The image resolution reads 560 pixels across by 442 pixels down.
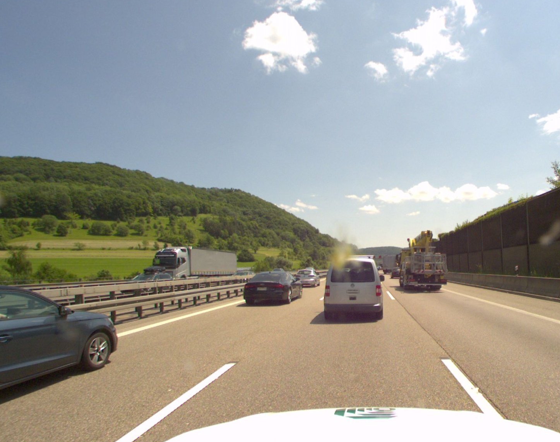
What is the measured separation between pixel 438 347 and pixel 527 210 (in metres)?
19.9

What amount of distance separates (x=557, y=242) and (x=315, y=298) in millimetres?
13280

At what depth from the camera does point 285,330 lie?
30.1 ft

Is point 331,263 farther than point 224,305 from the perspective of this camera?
No

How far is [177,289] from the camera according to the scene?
1603 cm

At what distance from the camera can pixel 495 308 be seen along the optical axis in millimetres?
11878

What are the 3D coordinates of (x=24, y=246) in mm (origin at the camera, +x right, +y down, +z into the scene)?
(-45572, 5279, 80377)

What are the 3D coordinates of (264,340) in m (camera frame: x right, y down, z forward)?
(-0.31, 2.49, 7.86)

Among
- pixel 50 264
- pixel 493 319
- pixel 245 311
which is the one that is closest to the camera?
pixel 493 319

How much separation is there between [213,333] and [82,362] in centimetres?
360

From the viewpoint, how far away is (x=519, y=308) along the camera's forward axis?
38.3 feet

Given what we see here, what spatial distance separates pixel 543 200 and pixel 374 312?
15973mm

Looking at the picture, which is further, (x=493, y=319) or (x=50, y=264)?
(x=50, y=264)

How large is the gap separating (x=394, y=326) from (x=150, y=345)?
18.0 feet

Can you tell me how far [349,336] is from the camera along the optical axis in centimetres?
787

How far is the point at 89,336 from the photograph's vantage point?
6.24 m

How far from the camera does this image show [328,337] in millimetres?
7994

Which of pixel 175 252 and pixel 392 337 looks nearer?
pixel 392 337

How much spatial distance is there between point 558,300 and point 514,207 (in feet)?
38.6

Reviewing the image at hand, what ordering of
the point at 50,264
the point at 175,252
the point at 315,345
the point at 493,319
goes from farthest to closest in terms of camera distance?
the point at 50,264 → the point at 175,252 → the point at 493,319 → the point at 315,345

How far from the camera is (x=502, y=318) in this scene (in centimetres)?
940

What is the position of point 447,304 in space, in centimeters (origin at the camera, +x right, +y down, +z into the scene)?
(650, 319, 1349)

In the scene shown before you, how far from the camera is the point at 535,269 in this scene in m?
16.7
